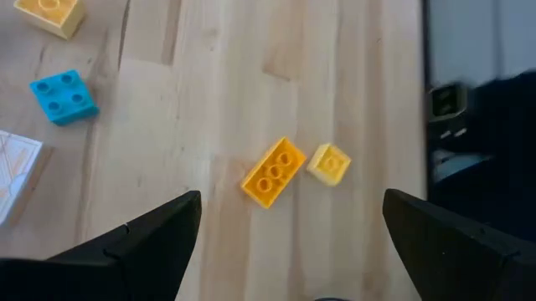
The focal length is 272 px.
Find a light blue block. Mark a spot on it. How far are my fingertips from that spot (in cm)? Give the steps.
Where the fingertips would meet: at (295, 200), depth ≈ 11.0 cm
Light blue block: at (64, 96), depth ≈ 20.4 cm
Ahead = object depth − fingertip depth = 20.4 − 11.0 = 9.4 cm
Right of the fingertips ≈ -16.7 cm
Down from the fingertips ≈ -6.3 cm
Distance = √(ahead² + right² + down²) = √(9.4² + (-16.7)² + (-6.3)²) = 20.2 cm
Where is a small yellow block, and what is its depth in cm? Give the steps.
Location: (329, 163)
Edges: (319, 180), (339, 148)
Size in the image = √((339 − 319)² + (180 − 148)²) = 38 px
True size ≈ 3.8 cm
Depth = focal length × true size / size in the image = 272 × 3.8 / 38 = 27.2 cm
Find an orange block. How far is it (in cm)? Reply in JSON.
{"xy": [274, 172], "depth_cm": 25.9}
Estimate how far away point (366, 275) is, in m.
0.303
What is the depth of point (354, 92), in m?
0.326
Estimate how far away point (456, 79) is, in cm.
35.0
